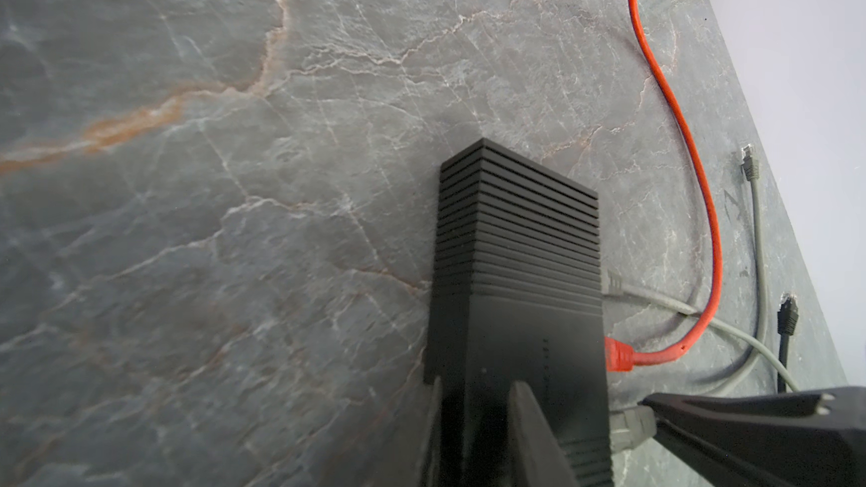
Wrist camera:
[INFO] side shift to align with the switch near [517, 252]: 1.8 centimeters to the right
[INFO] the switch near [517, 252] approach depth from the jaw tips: 3.3 centimeters
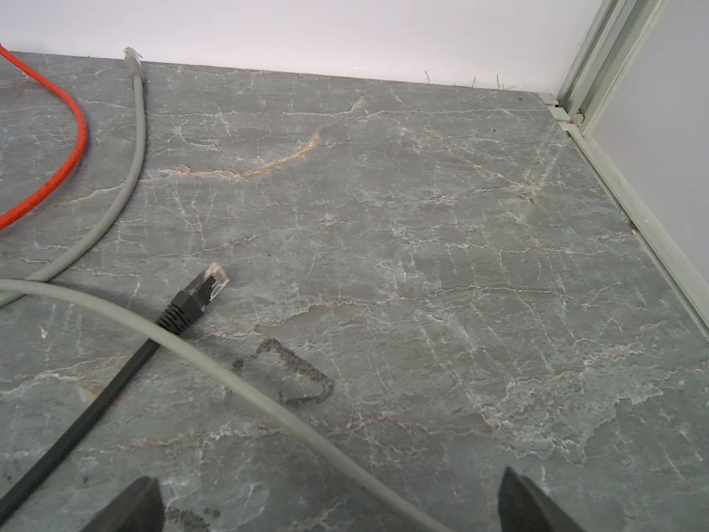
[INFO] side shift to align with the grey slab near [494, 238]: 10.8 centimeters to the right
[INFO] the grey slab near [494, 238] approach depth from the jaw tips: 17.6 centimeters
